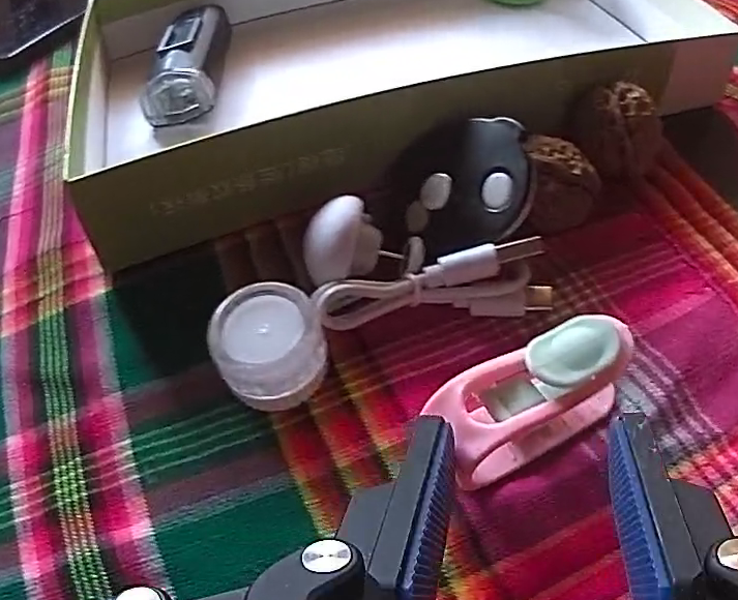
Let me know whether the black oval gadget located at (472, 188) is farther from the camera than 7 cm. yes
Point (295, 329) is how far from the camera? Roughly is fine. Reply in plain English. Estimated at 15 cm.
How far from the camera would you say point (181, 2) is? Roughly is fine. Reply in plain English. Approximately 27 cm.
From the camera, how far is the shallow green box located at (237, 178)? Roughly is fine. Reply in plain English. The camera is 18 cm from the shallow green box located at (237, 178).
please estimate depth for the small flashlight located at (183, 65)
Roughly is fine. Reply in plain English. Somewhere near 22 cm.
